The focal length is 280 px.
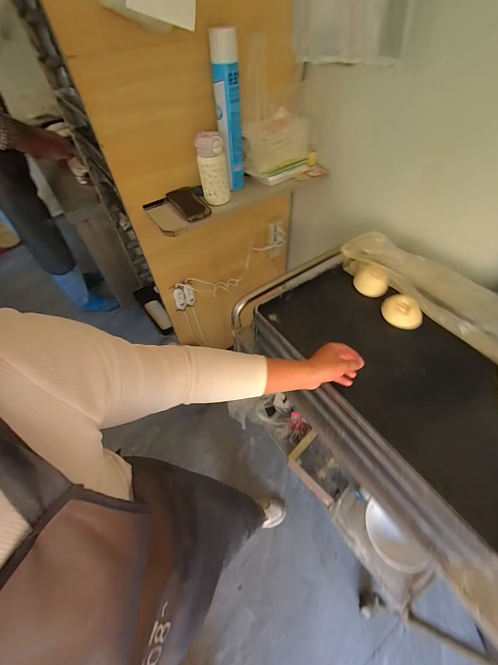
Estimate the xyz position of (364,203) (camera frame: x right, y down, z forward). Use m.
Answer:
(0.453, -0.505, 1.088)

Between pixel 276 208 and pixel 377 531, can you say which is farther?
pixel 276 208

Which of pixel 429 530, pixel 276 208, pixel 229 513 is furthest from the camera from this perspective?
pixel 276 208

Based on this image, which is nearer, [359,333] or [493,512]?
[493,512]

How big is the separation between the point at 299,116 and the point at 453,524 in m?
0.989

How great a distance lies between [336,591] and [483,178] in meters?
1.501

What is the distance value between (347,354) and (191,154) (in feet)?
2.224

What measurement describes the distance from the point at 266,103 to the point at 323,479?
1054 mm

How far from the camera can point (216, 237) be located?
3.152 feet

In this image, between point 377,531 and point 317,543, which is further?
point 317,543

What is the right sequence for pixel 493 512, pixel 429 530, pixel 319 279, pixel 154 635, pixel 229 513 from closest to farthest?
pixel 154 635, pixel 493 512, pixel 429 530, pixel 229 513, pixel 319 279

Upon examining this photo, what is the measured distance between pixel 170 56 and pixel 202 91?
9.1 centimetres

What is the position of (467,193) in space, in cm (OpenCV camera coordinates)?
(78.3, -49.7, 99.6)

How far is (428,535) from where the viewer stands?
0.474 meters

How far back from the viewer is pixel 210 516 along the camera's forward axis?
49.7 cm

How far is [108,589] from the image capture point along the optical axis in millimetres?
188

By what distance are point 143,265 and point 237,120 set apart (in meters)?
0.780

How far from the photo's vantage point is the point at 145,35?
53.9cm

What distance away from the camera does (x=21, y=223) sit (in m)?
1.284

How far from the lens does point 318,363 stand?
1.501 ft

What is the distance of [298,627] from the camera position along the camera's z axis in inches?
36.08

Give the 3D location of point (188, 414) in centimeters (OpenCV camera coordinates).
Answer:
(-28.2, 38.6, 130.6)

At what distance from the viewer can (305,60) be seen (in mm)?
730
